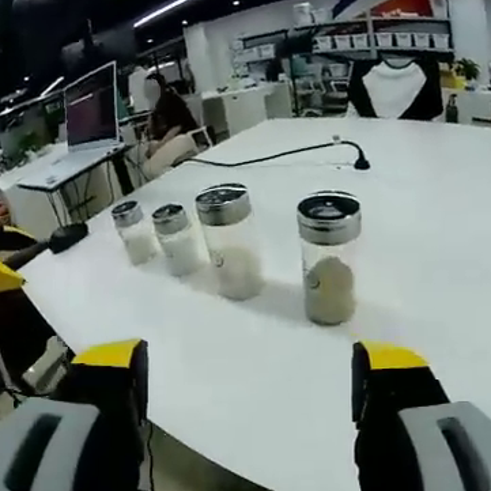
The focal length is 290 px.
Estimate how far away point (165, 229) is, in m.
0.35
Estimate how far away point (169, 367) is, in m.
0.25
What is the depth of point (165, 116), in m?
2.35
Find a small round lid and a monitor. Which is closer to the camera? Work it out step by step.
Small round lid: pixel (223, 203), depth ≈ 27.0 cm
Monitor: pixel (91, 97), depth ≈ 73.9 cm
Comparison: 27.0 < 73.9
Closer to the camera: small round lid
